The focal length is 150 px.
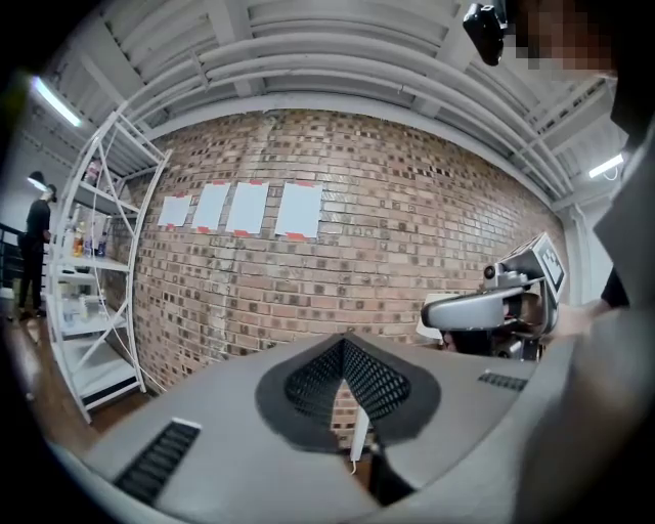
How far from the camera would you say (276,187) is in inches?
30.26

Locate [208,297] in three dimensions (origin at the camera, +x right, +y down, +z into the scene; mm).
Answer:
(-668, 207, 652)

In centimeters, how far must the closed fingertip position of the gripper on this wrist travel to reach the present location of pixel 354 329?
65.4

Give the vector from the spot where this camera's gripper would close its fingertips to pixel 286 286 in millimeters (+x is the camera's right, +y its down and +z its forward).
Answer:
(-247, 81, 589)

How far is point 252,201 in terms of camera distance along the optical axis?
0.747 m

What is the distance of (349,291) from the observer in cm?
71.8

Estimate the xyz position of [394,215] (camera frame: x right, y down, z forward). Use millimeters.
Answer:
(311, -228, 794)

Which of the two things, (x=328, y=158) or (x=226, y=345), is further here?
(x=328, y=158)

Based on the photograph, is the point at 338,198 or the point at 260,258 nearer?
the point at 260,258

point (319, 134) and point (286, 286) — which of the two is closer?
point (286, 286)

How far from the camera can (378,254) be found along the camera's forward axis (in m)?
0.755

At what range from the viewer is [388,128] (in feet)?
2.963

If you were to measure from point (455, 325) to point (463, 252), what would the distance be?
97.1 centimetres

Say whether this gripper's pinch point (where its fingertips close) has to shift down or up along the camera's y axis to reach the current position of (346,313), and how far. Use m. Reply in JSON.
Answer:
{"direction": "down", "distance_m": 0.212}

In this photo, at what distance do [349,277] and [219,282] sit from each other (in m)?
0.661

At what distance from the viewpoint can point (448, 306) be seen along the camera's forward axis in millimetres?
111

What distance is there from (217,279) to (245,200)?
450 millimetres

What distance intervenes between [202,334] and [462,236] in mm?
1608

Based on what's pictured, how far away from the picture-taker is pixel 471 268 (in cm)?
78.7

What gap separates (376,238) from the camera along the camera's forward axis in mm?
766

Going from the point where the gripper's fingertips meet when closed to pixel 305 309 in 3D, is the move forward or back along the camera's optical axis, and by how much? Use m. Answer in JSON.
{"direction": "forward", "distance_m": 0.580}

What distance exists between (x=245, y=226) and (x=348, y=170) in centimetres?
64.6

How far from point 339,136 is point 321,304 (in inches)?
40.22

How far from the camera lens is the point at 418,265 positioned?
30.03 inches

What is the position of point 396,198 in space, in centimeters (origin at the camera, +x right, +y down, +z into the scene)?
(33.7, -33.7, 81.2)
